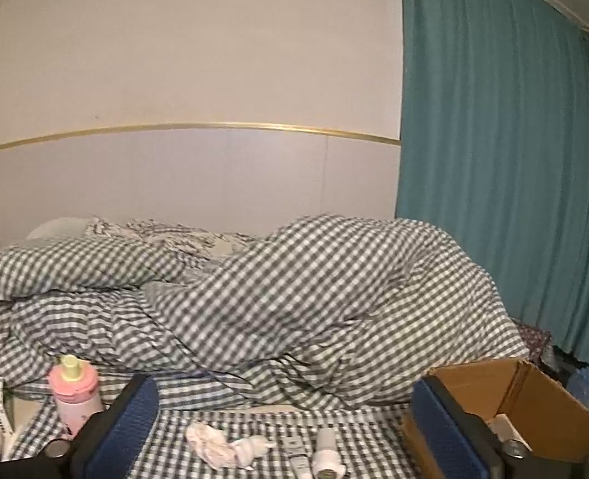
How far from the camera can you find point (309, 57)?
1293 millimetres

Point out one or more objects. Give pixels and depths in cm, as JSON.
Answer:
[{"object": "crumpled tissue", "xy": [224, 446], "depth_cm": 42.1}]

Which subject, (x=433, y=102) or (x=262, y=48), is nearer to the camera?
(x=262, y=48)

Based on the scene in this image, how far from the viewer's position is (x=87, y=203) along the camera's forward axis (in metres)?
1.272

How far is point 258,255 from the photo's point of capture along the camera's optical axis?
562 millimetres

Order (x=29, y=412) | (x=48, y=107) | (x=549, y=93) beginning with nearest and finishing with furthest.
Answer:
(x=29, y=412) → (x=48, y=107) → (x=549, y=93)

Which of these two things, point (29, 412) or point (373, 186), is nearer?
point (29, 412)

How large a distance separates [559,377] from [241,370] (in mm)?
2081

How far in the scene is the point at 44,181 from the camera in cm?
121.9

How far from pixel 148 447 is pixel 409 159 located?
146.9 centimetres

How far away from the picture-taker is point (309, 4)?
1234 mm

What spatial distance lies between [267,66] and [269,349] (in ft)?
3.798

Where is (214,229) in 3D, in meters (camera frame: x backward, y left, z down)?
(-1.377, 0.326, -0.043)

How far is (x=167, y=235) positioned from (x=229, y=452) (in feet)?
2.102

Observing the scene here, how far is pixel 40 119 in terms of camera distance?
1.170 meters

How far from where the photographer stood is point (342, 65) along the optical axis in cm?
131.8

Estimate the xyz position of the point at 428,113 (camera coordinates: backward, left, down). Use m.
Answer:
(-1.442, -0.623, -0.604)

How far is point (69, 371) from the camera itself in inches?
15.69
